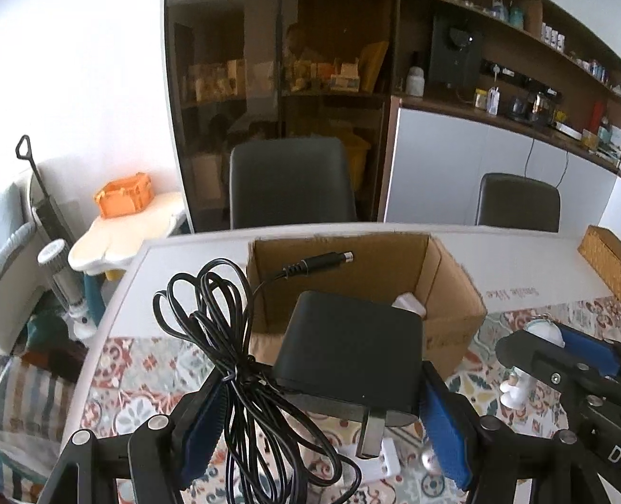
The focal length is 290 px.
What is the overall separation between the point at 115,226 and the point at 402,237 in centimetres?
139.4

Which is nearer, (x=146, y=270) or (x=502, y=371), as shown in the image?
(x=502, y=371)

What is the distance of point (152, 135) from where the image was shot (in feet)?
4.246

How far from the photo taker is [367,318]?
0.323ft

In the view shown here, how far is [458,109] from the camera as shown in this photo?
37.59 inches

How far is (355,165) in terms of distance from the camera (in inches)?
48.36

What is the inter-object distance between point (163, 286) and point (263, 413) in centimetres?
49.3

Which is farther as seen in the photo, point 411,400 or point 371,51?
point 371,51

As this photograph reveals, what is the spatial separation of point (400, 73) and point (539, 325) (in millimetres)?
1342

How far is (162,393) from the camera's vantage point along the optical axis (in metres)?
0.331

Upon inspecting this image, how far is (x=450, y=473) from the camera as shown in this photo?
0.185ft

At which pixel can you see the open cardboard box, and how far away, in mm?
(451,299), 315 mm

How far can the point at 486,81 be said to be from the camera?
1153 millimetres

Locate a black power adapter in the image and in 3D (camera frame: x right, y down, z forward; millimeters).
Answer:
(351, 346), at (14, 31, 93)

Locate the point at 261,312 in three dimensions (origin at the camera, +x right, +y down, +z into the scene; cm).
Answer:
(-6.2, 7.5, 35.6)

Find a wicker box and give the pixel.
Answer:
(613, 270)

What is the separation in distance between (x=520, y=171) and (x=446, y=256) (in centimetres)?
111.2

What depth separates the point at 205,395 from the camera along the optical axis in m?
0.080

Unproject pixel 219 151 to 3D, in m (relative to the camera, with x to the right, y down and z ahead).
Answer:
(-0.384, -0.432, 1.153)

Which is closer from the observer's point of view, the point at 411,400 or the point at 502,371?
the point at 411,400
